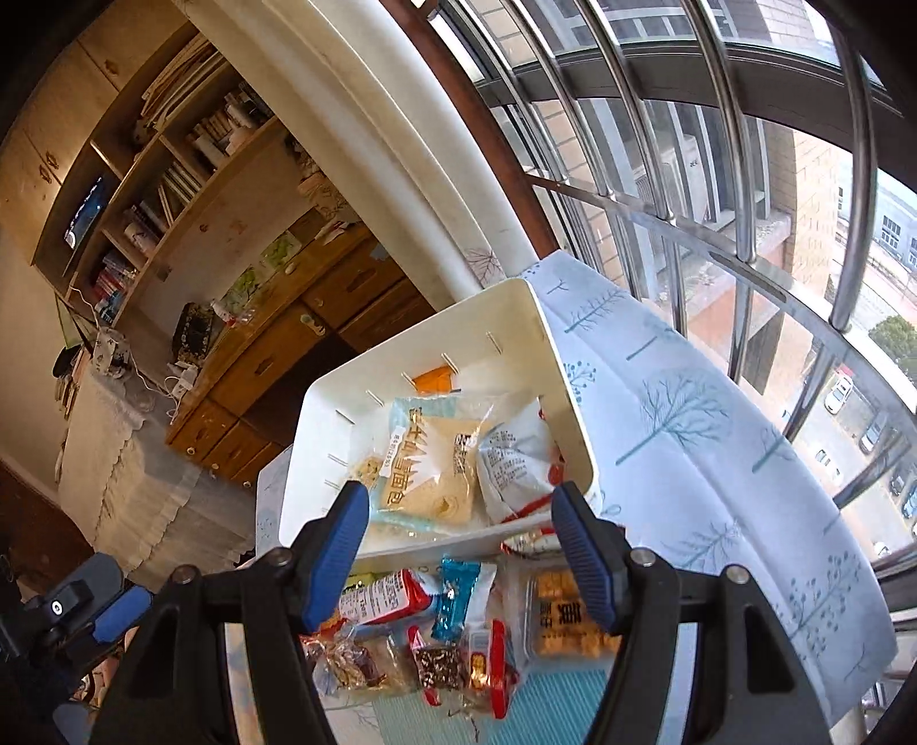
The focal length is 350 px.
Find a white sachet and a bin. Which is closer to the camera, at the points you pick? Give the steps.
White sachet: at (513, 459), depth ≈ 26.6 cm
Bin: at (442, 544), depth ≈ 23.1 cm
Comparison: 23.1 < 26.6
Closer: bin
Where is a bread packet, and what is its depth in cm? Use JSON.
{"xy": [430, 465], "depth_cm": 33.3}
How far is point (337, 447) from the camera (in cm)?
45.5
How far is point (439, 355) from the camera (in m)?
0.425
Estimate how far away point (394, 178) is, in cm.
35.3
